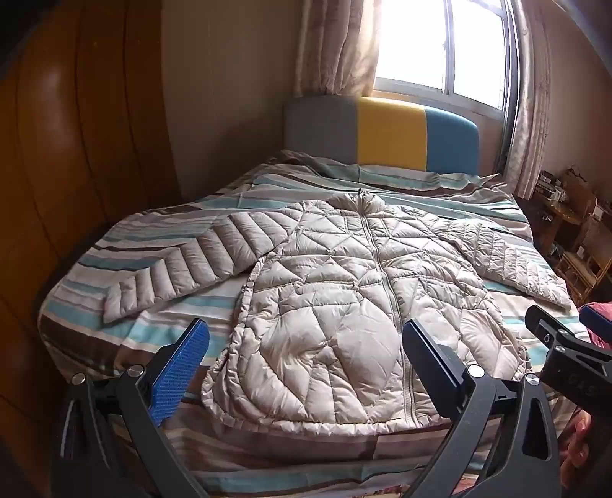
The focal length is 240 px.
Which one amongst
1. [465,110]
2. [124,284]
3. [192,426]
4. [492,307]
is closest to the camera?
[192,426]

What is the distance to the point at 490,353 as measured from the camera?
26.3cm

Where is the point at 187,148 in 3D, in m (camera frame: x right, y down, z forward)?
(-0.894, -0.808, 1.480)

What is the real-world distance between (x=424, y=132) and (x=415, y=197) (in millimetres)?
460

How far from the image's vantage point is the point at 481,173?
1.290m

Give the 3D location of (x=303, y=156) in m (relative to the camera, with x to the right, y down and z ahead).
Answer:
(-0.017, -0.488, 1.084)

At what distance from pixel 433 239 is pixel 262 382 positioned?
494 mm

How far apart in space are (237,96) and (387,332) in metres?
1.573

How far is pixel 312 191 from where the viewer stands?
83.3 centimetres

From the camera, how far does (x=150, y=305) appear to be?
385 mm

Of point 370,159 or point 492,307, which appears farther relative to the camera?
point 370,159

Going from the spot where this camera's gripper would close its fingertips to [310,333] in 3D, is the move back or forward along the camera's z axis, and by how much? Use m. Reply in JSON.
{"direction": "forward", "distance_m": 0.177}

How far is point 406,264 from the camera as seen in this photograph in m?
0.435

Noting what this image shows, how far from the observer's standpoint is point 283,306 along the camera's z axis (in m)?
0.358

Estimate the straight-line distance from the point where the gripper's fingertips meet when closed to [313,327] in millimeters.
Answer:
197

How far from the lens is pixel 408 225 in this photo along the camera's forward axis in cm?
57.5

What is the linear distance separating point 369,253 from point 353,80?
3.708ft

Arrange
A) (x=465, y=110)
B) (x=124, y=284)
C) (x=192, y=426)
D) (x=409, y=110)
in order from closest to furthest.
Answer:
(x=192, y=426)
(x=124, y=284)
(x=409, y=110)
(x=465, y=110)

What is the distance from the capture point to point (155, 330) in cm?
35.4

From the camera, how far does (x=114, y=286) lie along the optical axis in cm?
42.1

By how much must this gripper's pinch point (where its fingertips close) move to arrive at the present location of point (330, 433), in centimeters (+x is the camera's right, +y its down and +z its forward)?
(2.7, 16.3, 7.9)

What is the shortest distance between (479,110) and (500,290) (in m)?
1.466

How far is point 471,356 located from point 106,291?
757mm

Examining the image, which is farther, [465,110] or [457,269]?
[465,110]

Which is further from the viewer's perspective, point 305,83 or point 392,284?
point 305,83

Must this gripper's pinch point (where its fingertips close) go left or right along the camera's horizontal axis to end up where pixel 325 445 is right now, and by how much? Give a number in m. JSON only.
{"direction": "right", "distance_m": 0.025}

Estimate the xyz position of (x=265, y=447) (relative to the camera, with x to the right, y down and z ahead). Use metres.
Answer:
(-0.054, 0.251, 0.234)
